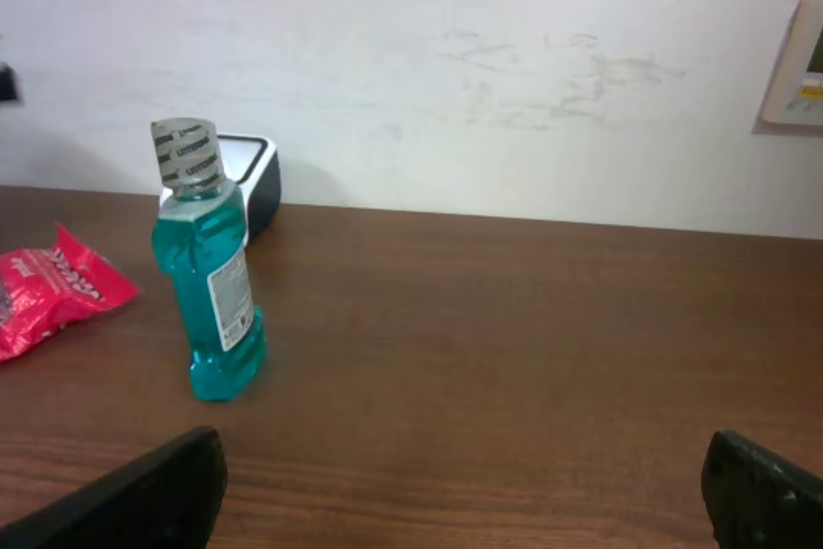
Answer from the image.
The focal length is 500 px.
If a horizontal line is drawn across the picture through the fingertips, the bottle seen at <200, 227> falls above it.
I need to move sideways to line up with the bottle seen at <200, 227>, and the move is 14.6 centimeters to the left.
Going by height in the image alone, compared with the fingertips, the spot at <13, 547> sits lower.
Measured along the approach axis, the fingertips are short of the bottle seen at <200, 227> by 18.4 centimeters.
